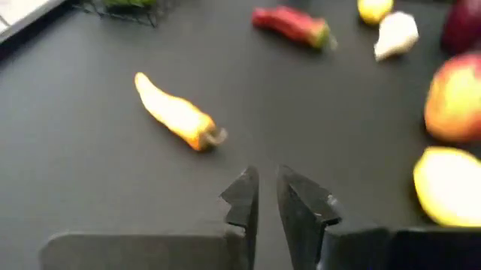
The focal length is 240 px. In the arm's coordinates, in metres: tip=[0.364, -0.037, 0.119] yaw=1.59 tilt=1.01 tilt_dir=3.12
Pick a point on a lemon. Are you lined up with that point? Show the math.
Lemon: at (449, 186)
Going straight down, the gripper lands at: (244, 248)
Offset right in the image ≈ 0.167 m
Offset up in the image ≈ 0.039 m
Image right, in the arm's axes = (cos(yaw), sin(yaw)) = (cos(1.59), sin(1.59)) = (-0.019, 1.000)
Image up, in the arm's axes = (-sin(yaw), cos(yaw)) = (-1.000, -0.019)
Move = offset right · image right + offset up · image up = 0.167 · (-0.019, 1.000) + 0.039 · (-1.000, -0.019) = (-0.042, 0.166) m
Target = tip + move = (0.364, -0.037) + (-0.042, 0.166) = (0.322, 0.129) m
Length of the move = √((-0.042)² + 0.166²) = 0.171 m
Lined up (within 0.02 m)? 0.171 ≥ 0.02, so no
